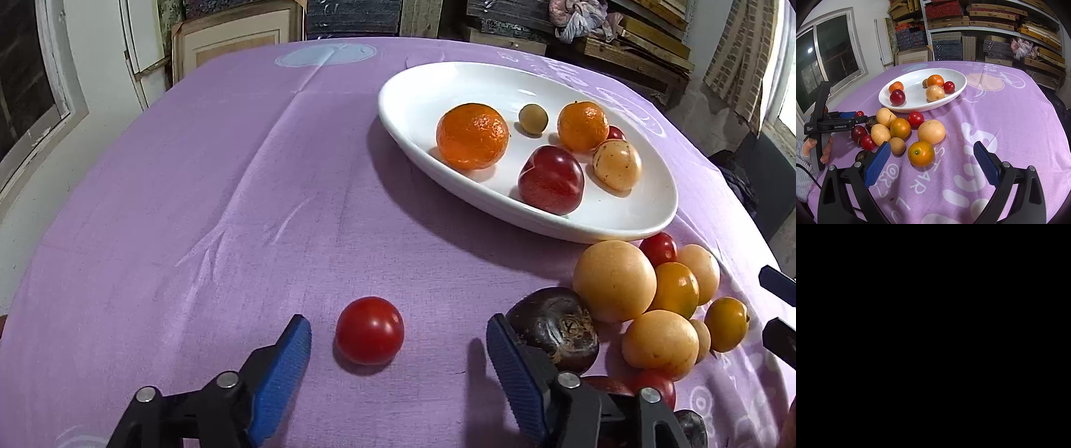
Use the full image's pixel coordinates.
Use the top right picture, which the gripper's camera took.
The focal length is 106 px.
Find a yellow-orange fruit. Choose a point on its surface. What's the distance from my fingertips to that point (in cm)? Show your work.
Where the fingertips would meet: at (932, 142), depth: about 12.9 cm
Yellow-orange fruit: at (921, 153), depth: about 12.8 cm
Forward = object depth - fingertip depth = 12.8 - 12.9 = -0.1 cm
Right of the fingertips: about -1.5 cm
Down from the fingertips: about 1.5 cm
Straight-line distance = sqrt(forward^2 + right^2 + down^2) = sqrt((-0.1)^2 + (-1.5)^2 + 1.5^2) = 2.1 cm
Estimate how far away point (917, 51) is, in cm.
128.8
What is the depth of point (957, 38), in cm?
104.1
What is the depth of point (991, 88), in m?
0.292
